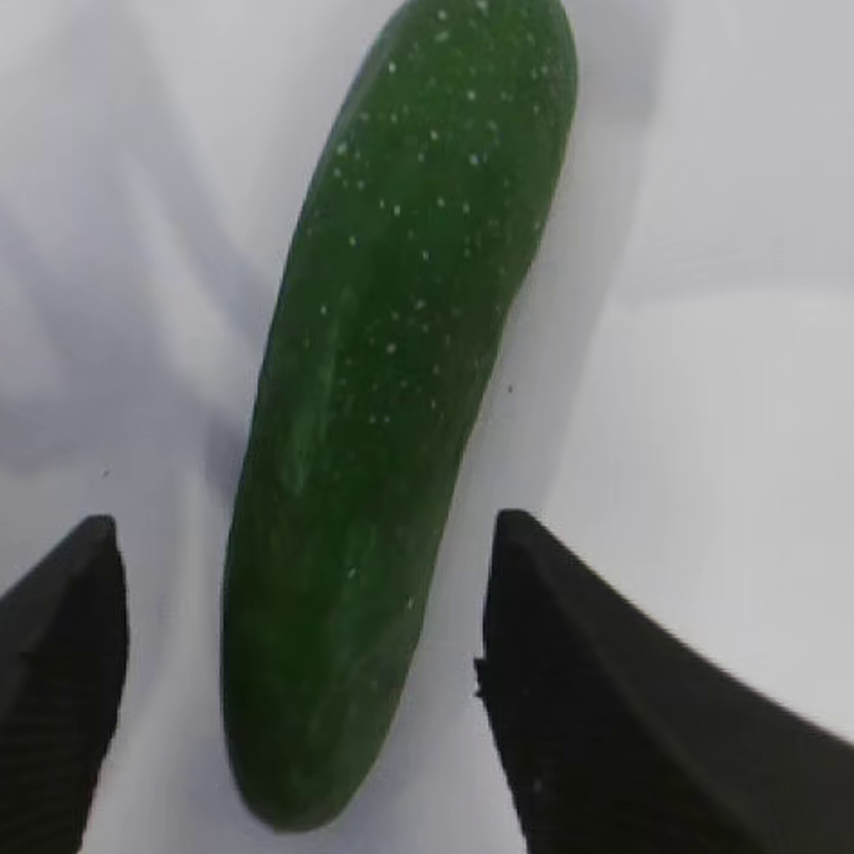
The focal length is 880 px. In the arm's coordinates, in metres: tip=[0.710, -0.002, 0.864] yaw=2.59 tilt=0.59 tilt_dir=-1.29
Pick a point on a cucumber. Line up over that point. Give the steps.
Cucumber: at (393, 404)
Going straight down, the gripper lands at: (421, 507)
Offset right in the image ≈ -0.002 m
Offset up in the image ≈ 0.021 m
Image right, in the arm's axes = (cos(yaw), sin(yaw)) = (cos(2.59), sin(2.59)) = (-0.852, 0.524)
Image up, in the arm's axes = (-sin(yaw), cos(yaw)) = (-0.524, -0.852)
Move = offset right × image right + offset up × image up = -0.002 × (-0.852, 0.524) + 0.021 × (-0.524, -0.852) = (-0.009, -0.019) m
New position = tip + move = (0.710, -0.002) + (-0.009, -0.019) = (0.701, -0.021) m
Length of the move = √((-0.009)² + (-0.019)²) = 0.021 m
Already lined up (within 0.02 m)? 0.021 ≥ 0.02, so no
